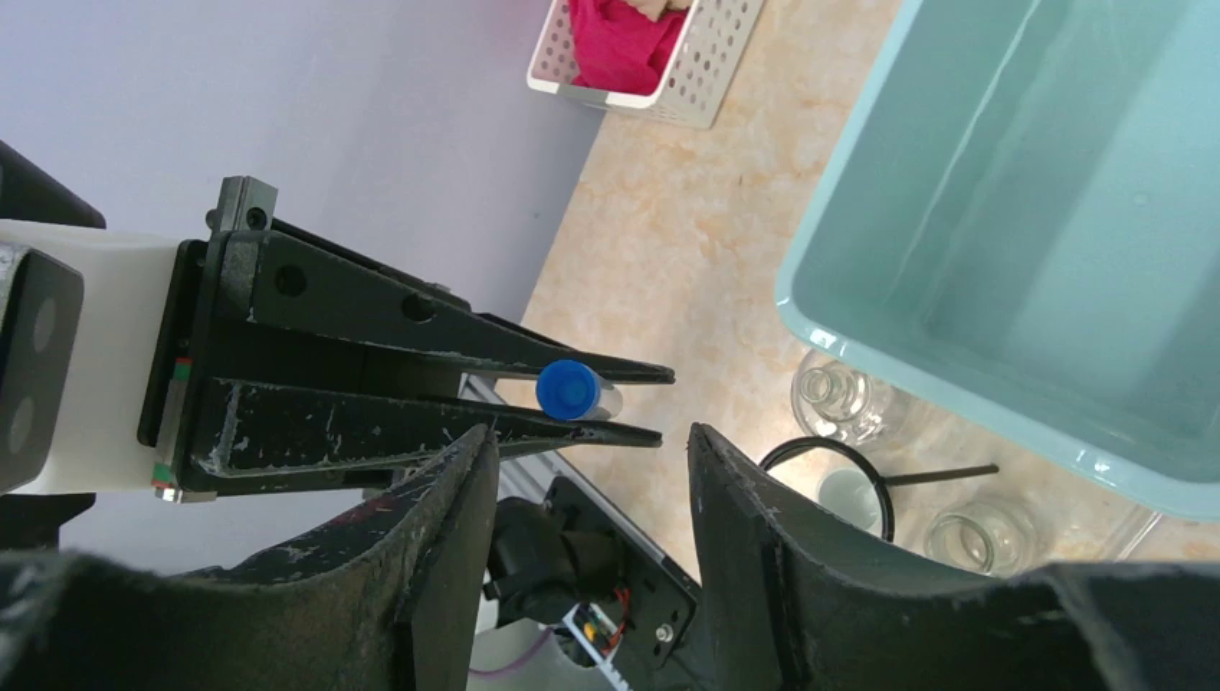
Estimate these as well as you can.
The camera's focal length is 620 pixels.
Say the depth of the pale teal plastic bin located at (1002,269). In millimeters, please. 389 mm, roughly.
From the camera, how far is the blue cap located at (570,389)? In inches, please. 6.3 in from the camera.
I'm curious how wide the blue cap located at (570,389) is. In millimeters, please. Roughly 16 mm.
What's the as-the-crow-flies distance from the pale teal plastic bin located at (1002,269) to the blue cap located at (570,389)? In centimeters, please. Estimated: 34.9 cm.
